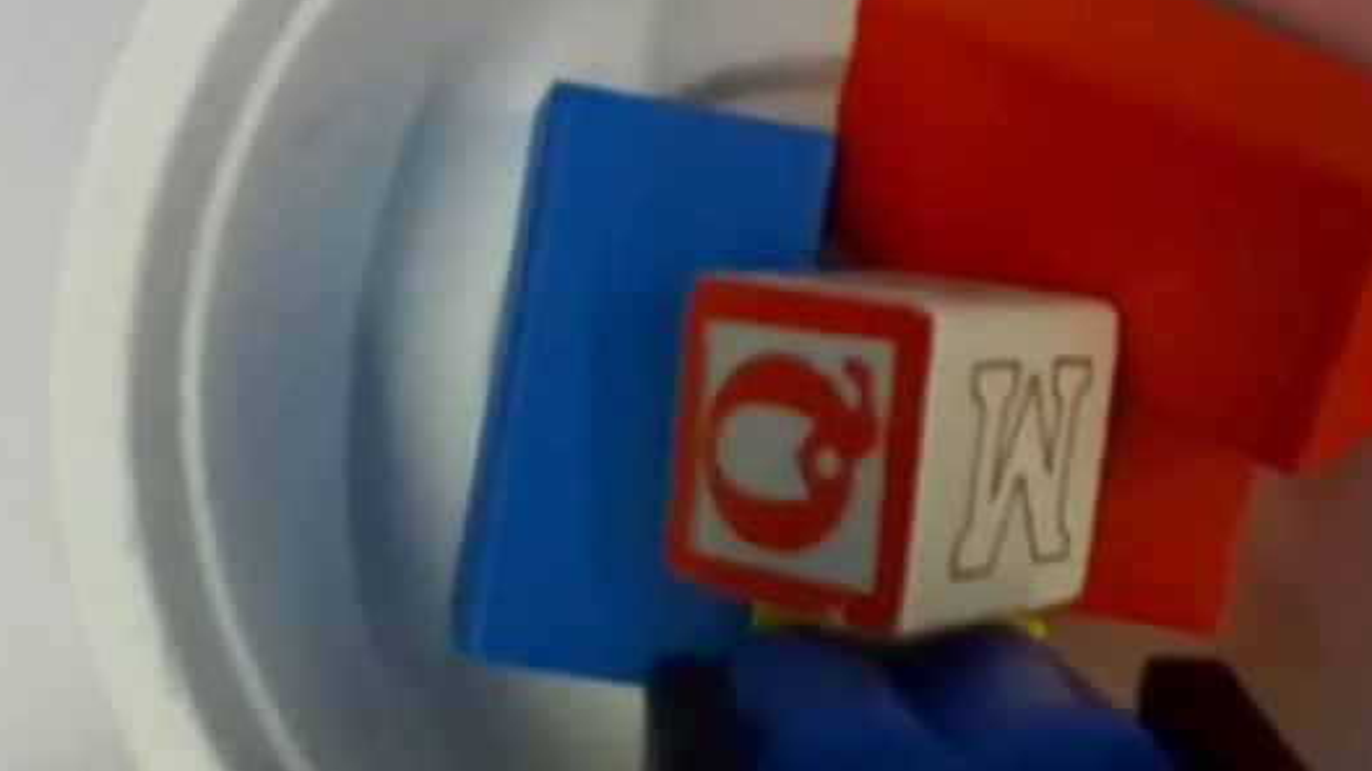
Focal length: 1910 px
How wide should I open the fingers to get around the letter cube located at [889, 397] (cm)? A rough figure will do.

4 cm

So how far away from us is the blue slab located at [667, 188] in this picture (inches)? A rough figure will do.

8 in

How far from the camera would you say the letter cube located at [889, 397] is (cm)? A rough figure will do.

18 cm

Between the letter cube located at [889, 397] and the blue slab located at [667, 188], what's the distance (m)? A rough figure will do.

0.04 m

